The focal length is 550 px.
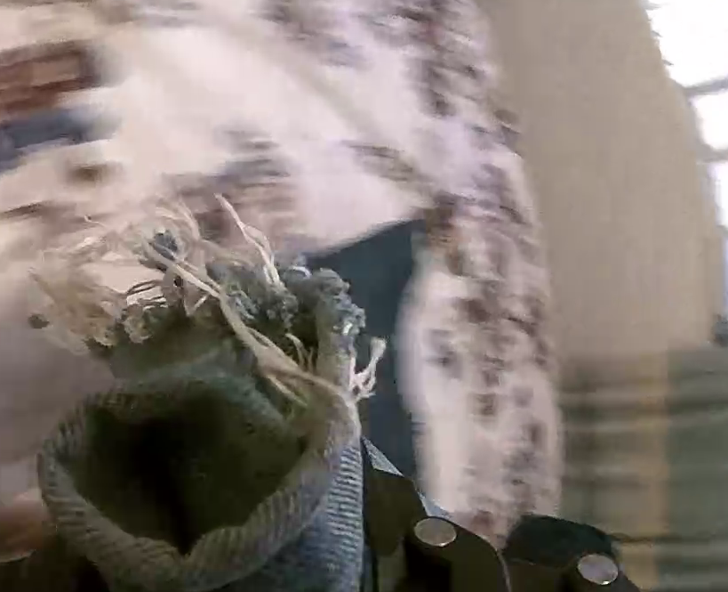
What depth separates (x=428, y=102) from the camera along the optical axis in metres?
1.024

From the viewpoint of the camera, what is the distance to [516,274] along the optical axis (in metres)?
1.282

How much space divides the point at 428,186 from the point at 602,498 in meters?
1.248

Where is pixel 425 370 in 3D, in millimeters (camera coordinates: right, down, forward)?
(103, 122, 895)

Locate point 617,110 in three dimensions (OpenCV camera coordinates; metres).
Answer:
(0.799, -0.544, 1.478)

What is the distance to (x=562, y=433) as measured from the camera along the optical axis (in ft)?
4.916

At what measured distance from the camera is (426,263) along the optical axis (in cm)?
92.7

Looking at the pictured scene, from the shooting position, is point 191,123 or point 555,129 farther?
point 555,129

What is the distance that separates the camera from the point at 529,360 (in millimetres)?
1301

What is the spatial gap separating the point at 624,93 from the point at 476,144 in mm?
669

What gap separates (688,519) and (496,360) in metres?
0.995

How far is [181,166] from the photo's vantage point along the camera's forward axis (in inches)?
20.72

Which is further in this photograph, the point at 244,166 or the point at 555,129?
the point at 555,129

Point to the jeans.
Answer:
(220, 447)

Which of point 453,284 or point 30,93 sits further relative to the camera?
point 453,284

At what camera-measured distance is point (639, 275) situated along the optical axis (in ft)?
5.005

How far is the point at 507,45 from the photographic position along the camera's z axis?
5.289 ft

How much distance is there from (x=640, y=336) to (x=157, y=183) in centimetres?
151.4
